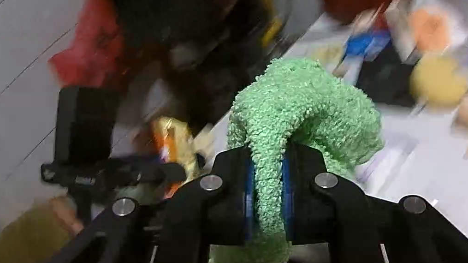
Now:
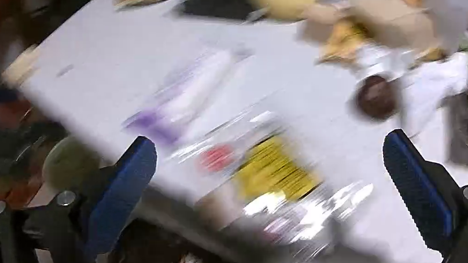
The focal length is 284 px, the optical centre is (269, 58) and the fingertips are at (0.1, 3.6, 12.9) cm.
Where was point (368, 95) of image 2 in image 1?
out of view
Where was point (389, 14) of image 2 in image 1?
out of view
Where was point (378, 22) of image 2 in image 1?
out of view
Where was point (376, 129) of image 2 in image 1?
out of view
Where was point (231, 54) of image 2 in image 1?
[400, 152]
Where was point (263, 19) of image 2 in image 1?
[423, 109]
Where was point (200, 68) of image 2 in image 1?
[376, 166]
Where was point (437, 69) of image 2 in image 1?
out of view
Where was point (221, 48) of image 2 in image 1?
[392, 146]
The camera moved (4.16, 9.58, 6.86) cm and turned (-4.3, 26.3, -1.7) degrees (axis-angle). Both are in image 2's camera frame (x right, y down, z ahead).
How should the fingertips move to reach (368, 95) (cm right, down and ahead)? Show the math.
Match in image 1: out of view, so can't triangulate
Depth ≈ 23.6 cm
Right of the camera ≈ 8.7 cm
Down from the camera ≈ 3.2 cm
Offset = (right, down, depth) - fingertips = (8.7, 3.2, 23.6) - (0.1, 3.6, 12.9) = (8.6, -0.4, 10.7) cm
Between the fingers? no
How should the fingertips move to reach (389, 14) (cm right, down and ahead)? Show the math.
Match in image 1: out of view, so can't triangulate
Depth ≈ 27.8 cm
Right of the camera ≈ 12.6 cm
Down from the camera ≈ -4.6 cm
Offset = (right, down, depth) - fingertips = (12.6, -4.6, 27.8) - (0.1, 3.6, 12.9) = (12.5, -8.2, 14.9) cm
Between the fingers? no
